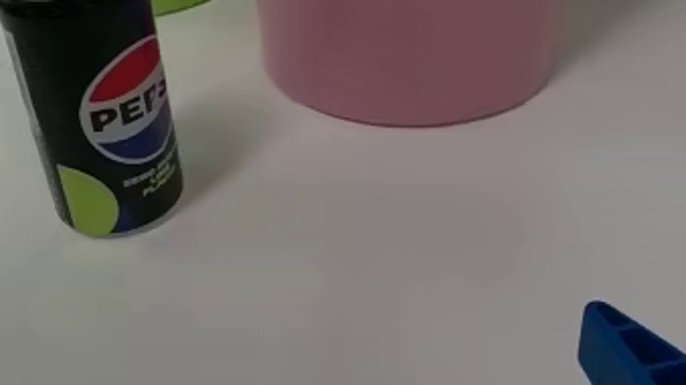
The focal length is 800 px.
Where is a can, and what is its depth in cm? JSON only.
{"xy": [81, 37], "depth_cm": 25.7}
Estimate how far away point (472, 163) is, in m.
0.33
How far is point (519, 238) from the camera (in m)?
0.29
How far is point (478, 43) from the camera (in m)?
0.33
